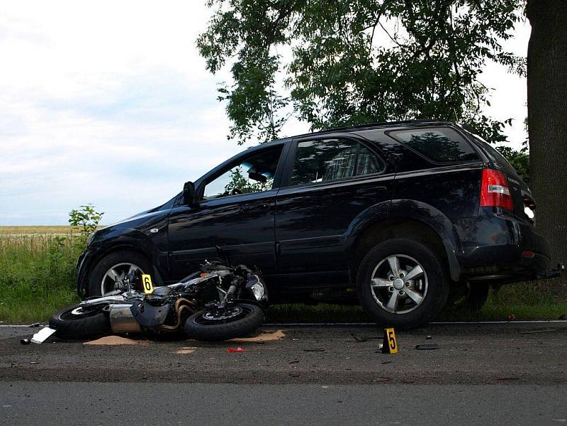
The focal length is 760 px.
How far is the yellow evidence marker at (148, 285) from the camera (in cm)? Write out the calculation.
Edge pixels: (144, 273), (149, 293)
Actual size across the view ≈ 22.8 cm
Size in the image = √((149 − 144)² + (293 − 273)²) = 21 px
Depth = focal length × actual size ÷ size in the image = 760 × 22.8 ÷ 21 = 825.1 cm
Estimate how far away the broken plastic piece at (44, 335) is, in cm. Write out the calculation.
Edge pixels: (32, 343), (52, 328)
Actual size across the view ≈ 25.2 cm
Size in the image = √((52 − 32)² + (343 − 328)²) = 25 px
Depth = focal length × actual size ÷ size in the image = 760 × 25.2 ÷ 25 = 766.1 cm
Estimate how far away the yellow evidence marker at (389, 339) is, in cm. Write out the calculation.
Edge pixels: (389, 327), (389, 354)
Actual size across the view ≈ 22.6 cm
Size in the image = 354 − 327 = 27 px
Depth = focal length × actual size ÷ size in the image = 760 × 22.6 ÷ 27 = 636.1 cm
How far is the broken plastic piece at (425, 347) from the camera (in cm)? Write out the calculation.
Edge pixels: (414, 347), (438, 346)
Actual size across the view ≈ 21.1 cm
Size in the image = √((438 − 414)² + (347 − 346)²) = 24 px
Depth = focal length × actual size ÷ size in the image = 760 × 21.1 ÷ 24 = 668.2 cm
